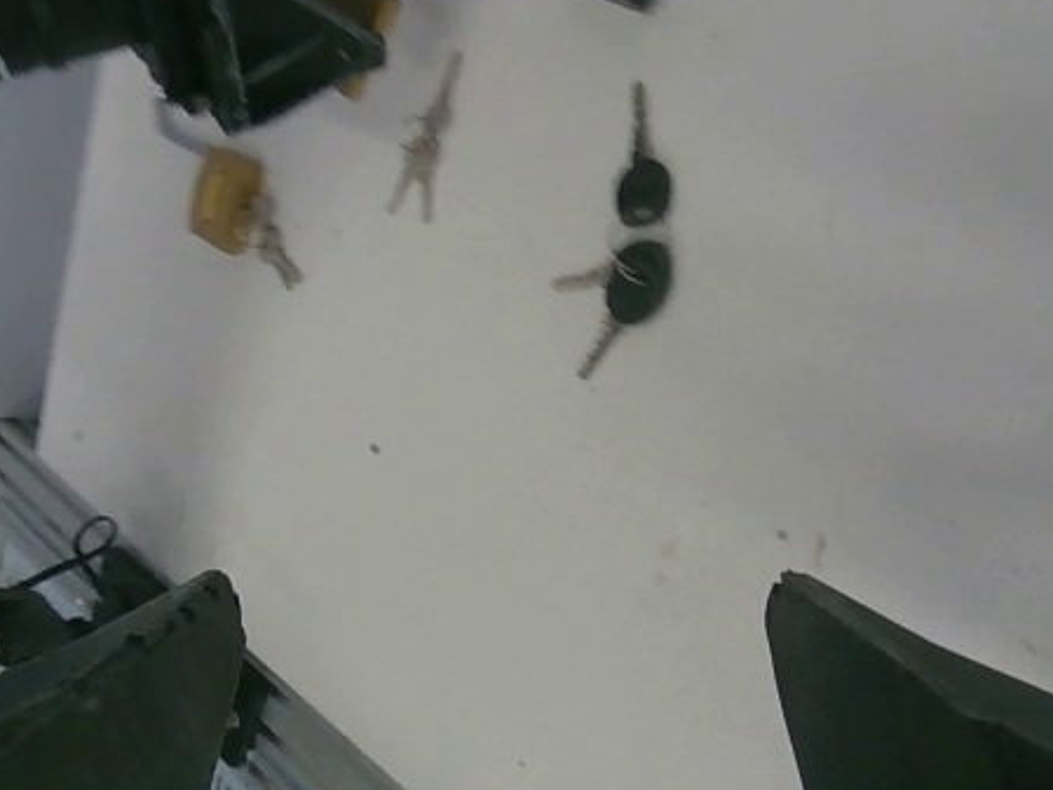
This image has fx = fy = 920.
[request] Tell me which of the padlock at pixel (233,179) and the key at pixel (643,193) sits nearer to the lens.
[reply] The key.
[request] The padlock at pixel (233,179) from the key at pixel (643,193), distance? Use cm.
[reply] 28.3 centimetres.
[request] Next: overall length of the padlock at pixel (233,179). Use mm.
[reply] 58 millimetres.
